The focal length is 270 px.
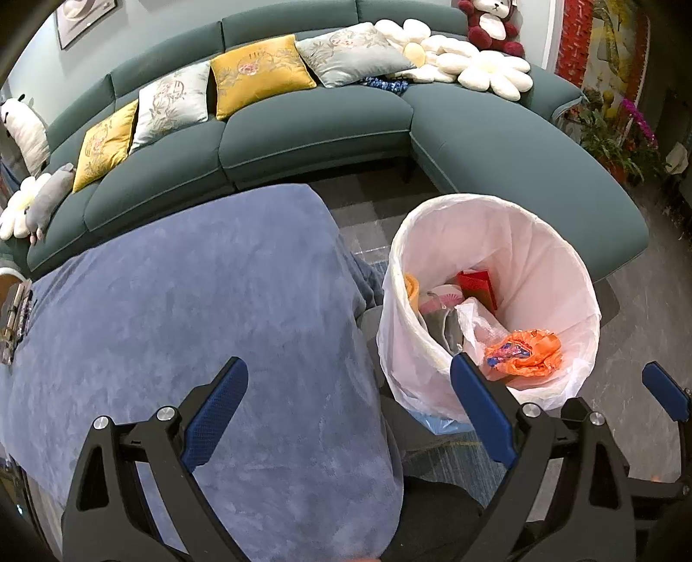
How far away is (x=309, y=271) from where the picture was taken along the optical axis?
0.34 meters

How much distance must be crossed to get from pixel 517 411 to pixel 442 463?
25.82 inches

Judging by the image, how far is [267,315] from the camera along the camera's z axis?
307 millimetres

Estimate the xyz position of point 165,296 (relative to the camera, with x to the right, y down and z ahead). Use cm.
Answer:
(-27.3, 2.4, 33.3)

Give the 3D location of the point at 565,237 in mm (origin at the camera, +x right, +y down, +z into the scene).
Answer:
(473, -93, 426)

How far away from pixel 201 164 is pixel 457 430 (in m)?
0.98

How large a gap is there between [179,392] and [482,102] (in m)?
1.24

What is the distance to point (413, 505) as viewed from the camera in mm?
195

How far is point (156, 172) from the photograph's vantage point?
723mm

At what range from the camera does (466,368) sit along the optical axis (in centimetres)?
9.3

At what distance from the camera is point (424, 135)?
74.6 centimetres

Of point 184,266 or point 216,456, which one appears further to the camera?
point 184,266

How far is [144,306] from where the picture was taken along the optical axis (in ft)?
1.07

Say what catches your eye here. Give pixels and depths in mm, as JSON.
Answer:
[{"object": "blue-covered tabletop", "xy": [181, 311], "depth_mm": 316}]

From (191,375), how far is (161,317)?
112mm

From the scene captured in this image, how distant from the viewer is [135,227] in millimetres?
802

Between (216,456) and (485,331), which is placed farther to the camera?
(485,331)

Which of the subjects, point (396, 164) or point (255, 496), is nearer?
point (255, 496)
